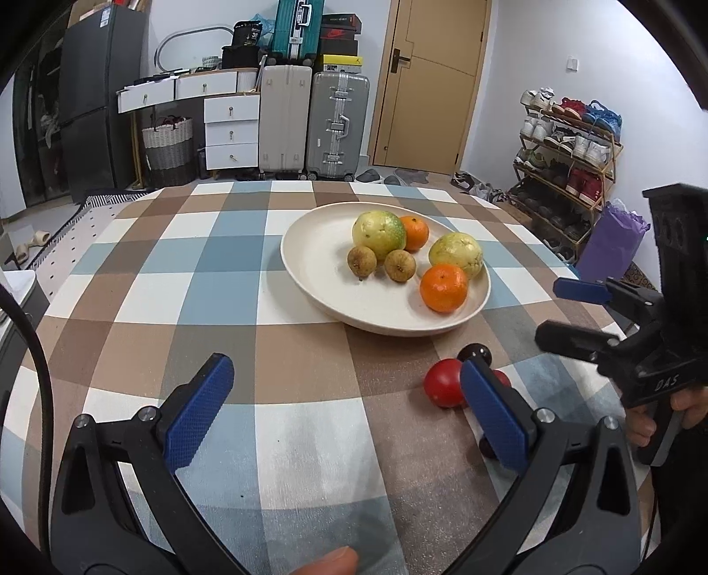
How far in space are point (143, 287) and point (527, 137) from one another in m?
1.872

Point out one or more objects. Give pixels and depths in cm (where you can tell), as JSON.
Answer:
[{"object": "cream plate", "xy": [310, 261], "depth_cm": 25.2}, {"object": "purple bag", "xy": [611, 243]}, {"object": "shoe rack", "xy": [571, 151]}]

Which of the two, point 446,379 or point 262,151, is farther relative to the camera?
point 262,151

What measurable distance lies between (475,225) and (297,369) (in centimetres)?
35.6

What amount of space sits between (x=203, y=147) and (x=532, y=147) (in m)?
2.217

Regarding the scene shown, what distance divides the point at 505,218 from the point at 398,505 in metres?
0.504

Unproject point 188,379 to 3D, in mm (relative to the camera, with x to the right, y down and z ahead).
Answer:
(-102, 66, 145)

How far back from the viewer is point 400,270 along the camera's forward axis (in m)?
0.230

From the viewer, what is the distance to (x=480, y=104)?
6.165 feet

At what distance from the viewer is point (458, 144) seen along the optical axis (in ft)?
7.103

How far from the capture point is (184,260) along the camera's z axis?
0.778 feet

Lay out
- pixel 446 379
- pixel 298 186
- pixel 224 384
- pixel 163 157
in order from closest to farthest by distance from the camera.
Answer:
pixel 224 384
pixel 446 379
pixel 298 186
pixel 163 157

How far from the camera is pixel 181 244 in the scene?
25.7cm

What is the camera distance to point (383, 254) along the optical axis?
9.72 inches

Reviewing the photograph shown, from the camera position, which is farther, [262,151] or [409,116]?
[409,116]

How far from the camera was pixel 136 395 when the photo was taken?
125 mm

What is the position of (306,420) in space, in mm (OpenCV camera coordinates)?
(-23, 83, 140)

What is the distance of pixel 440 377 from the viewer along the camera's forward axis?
0.147m
